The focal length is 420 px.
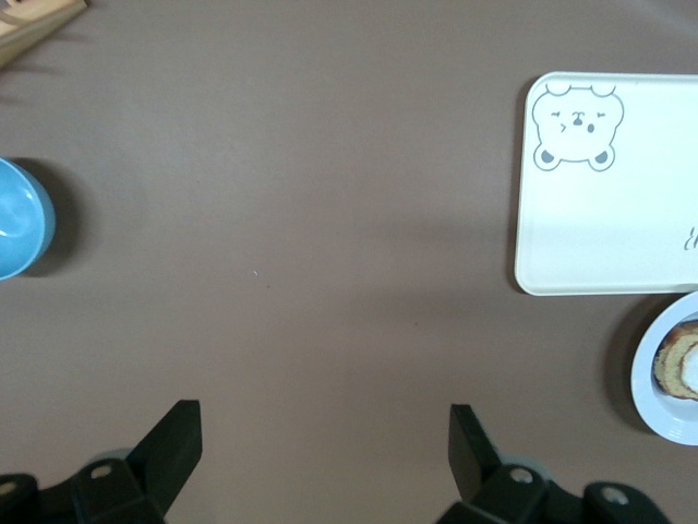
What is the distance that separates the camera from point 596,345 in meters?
0.560

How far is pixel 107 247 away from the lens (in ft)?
1.616

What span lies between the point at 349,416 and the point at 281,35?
0.466m

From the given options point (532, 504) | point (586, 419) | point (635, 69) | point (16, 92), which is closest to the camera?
point (532, 504)

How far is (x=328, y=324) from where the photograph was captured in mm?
528

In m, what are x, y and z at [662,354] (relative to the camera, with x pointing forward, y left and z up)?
(0.543, -0.402, -0.113)

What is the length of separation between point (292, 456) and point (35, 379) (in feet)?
1.087

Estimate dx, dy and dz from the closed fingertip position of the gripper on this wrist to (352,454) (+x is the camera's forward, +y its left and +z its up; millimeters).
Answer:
(395, -11, -187)

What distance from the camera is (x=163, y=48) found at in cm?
46.1

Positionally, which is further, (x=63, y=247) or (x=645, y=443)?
(x=645, y=443)

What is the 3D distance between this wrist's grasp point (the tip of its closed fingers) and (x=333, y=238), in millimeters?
360

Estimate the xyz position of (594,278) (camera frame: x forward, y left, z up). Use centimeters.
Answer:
(54.2, -31.3, -1.6)

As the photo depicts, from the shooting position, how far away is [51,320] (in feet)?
1.646

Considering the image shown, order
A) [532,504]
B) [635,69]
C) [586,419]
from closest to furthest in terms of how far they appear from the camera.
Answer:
[532,504], [635,69], [586,419]

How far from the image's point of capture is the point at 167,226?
49.4cm

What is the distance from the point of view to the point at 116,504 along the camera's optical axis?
0.288 ft

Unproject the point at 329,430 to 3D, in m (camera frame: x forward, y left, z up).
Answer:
(0.551, 0.029, -0.214)

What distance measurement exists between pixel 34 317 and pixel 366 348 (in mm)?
402

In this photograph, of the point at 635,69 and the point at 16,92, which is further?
the point at 635,69

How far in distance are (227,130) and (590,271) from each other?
1.576ft

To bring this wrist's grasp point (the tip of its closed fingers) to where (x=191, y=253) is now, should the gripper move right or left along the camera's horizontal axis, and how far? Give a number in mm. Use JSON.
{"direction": "left", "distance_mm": 181}

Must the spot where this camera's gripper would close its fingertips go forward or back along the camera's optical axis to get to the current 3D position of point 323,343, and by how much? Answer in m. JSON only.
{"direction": "forward", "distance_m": 0.367}

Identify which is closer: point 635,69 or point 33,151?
point 33,151

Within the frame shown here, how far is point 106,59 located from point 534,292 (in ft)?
1.869

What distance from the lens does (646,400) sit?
546 millimetres

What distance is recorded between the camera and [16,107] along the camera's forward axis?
461 millimetres

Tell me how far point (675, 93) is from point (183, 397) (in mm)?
711
